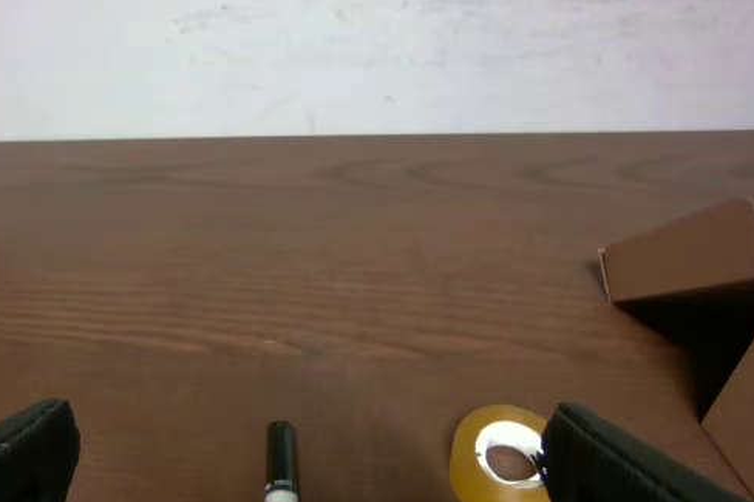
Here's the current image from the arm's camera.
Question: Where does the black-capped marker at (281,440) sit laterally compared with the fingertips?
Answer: 1.1 centimetres left

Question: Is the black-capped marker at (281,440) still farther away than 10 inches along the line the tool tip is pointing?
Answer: no

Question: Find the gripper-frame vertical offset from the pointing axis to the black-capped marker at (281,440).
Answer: 12.6 centimetres down

